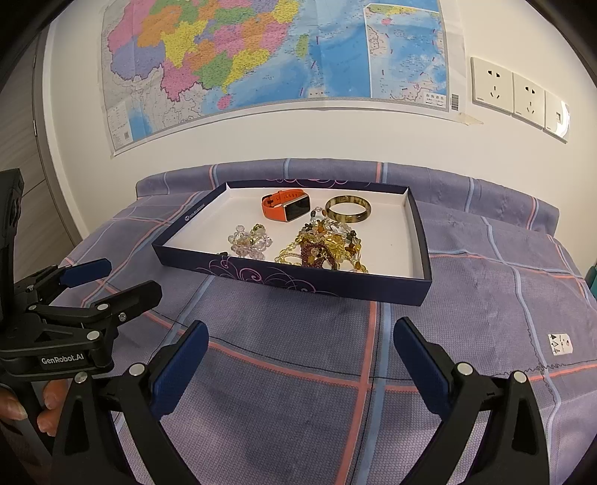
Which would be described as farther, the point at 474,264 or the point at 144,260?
the point at 144,260

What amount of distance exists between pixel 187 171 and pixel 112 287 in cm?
33.7

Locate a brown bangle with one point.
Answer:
[347,209]

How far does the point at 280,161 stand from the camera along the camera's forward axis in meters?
0.39

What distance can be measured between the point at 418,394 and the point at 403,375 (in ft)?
0.06

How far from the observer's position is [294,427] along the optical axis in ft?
0.37

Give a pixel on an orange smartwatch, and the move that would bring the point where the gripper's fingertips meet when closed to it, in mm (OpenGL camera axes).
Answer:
(285,205), offset (-19, 101, -147)

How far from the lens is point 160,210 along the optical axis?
0.38 m

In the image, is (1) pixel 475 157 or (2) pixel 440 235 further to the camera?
(1) pixel 475 157

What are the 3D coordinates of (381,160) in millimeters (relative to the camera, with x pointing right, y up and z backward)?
(141, 168, -349)

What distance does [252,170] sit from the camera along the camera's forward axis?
16.16 inches

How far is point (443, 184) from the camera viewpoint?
31.2 cm

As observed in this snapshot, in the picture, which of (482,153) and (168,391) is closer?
(168,391)

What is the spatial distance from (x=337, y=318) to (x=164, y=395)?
0.458 feet

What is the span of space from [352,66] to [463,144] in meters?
0.22

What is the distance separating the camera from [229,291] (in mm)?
209

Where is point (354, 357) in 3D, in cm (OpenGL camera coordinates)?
(3.9, -6.9, -14.7)

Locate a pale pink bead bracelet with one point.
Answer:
[247, 240]

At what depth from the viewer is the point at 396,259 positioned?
0.22 m

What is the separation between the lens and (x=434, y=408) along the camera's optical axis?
0.189 ft

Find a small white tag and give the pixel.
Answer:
[559,344]
